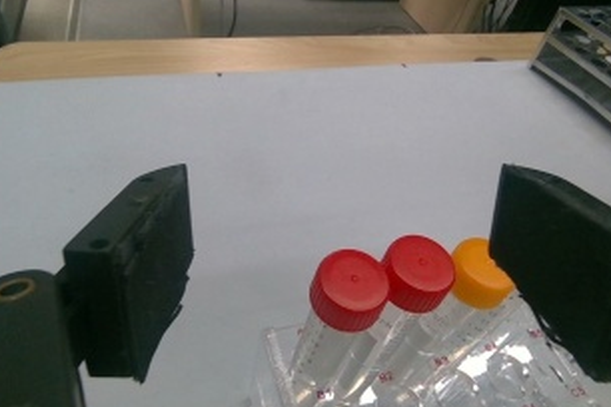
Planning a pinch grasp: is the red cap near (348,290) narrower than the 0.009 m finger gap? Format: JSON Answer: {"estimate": false}
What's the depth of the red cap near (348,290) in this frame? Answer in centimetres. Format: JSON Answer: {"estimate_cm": 11.7}
